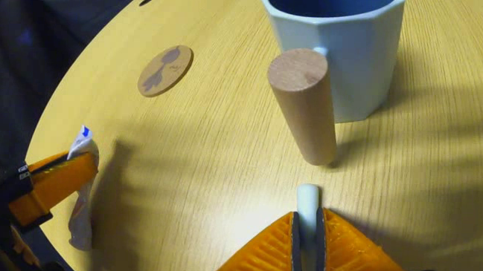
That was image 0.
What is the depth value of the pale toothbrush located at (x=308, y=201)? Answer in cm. 14.1 cm
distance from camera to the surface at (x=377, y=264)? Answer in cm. 7.2 cm
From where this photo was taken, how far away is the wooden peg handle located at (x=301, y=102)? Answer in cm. 7.9 cm
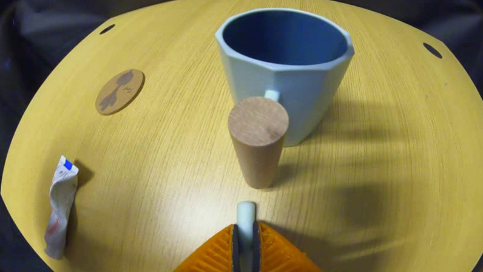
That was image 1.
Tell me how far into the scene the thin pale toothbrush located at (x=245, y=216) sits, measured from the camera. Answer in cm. 13.6 cm
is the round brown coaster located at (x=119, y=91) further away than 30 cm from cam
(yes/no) no
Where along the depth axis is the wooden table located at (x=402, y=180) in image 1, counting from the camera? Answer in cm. 13.7 cm
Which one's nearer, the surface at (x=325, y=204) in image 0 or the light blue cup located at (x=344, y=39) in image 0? the light blue cup located at (x=344, y=39) in image 0
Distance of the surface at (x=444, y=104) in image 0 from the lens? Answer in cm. 13.3 cm
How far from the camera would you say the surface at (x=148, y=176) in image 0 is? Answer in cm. 21.7 cm
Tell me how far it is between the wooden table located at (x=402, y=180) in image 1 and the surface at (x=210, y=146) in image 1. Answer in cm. 19.2 cm
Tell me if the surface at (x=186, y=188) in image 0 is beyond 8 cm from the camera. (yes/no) yes
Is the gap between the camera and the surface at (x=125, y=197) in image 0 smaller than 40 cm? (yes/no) yes
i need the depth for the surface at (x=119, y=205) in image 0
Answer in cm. 21.9 cm
